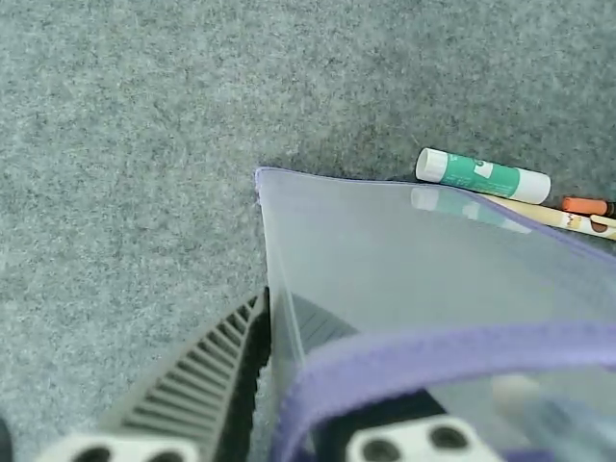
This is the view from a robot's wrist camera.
The camera sees point (32,426) at a depth of 0.26 metres.
Along the camera's viewing axis, point (193,385) is 0.09 metres out.
The camera's distance to the counter at (115,115) comes out to 0.26 metres.
The z-distance from the camera to point (382,184) is 0.28 metres.
From the lens, point (556,93) is about 0.29 metres away.
Measured in 3D, the distance from the glue stick at (481,174) to point (382,184) is 0.06 metres.
From the viewpoint of this photo, the glue stick at (481,174) is 0.27 metres away.
